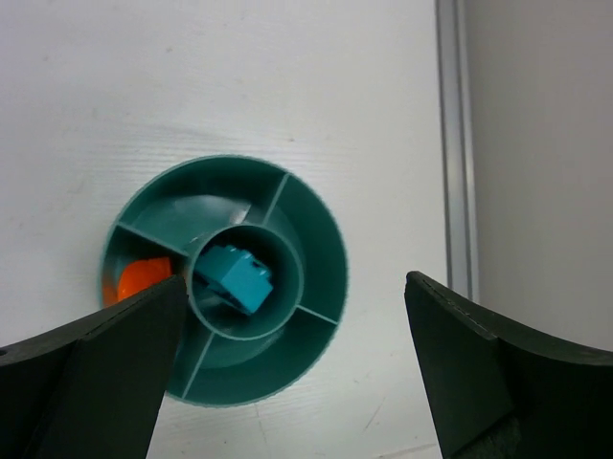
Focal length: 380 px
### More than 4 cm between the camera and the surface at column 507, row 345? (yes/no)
yes

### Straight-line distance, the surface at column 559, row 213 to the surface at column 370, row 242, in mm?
199

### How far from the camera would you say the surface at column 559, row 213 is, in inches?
15.1

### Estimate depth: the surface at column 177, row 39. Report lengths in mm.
309

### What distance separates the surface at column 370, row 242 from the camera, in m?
0.372

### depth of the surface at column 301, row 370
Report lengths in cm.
23.9

